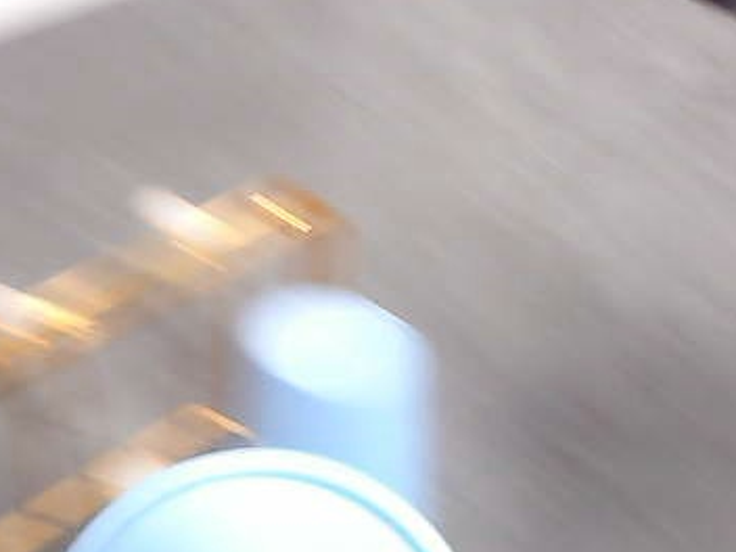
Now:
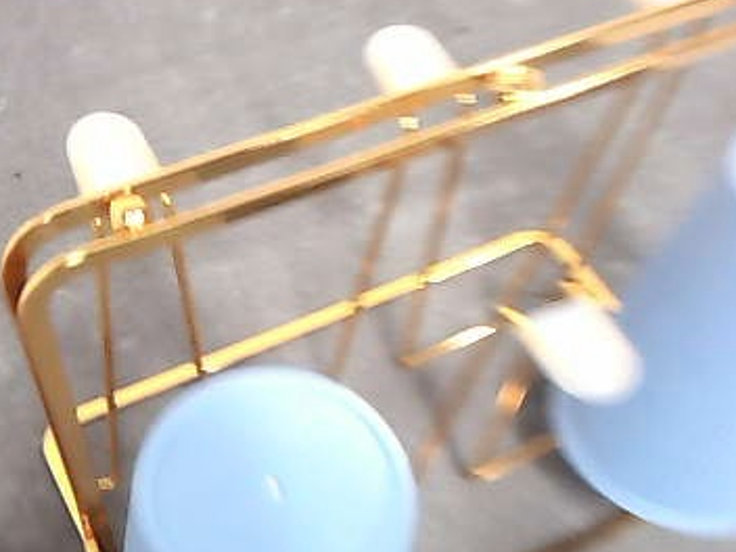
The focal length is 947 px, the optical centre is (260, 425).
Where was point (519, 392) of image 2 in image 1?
hidden
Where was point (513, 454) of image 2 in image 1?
out of view
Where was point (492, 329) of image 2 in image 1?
hidden
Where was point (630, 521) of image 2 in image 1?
out of view
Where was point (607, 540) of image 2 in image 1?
out of view
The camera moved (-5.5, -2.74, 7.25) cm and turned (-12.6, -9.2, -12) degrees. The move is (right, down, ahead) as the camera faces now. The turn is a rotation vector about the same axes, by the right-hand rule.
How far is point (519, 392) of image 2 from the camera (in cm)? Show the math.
Match in image 1: hidden, so can't triangulate
Depth ≈ 36.6 cm
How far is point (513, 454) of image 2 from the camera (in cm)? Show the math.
Match in image 1: out of view, so can't triangulate
Depth ≈ 36.0 cm
